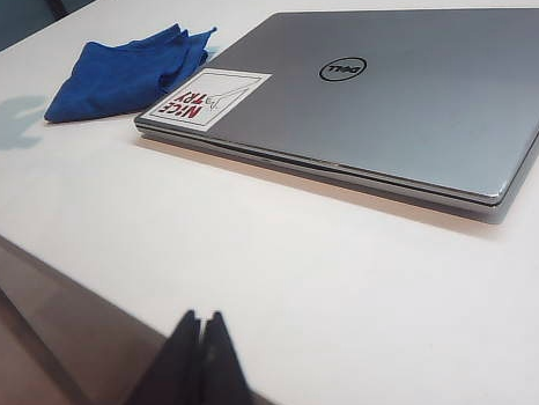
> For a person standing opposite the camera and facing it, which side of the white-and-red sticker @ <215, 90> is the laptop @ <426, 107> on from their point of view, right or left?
left
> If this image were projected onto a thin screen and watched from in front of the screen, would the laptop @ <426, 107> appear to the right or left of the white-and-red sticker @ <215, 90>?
right
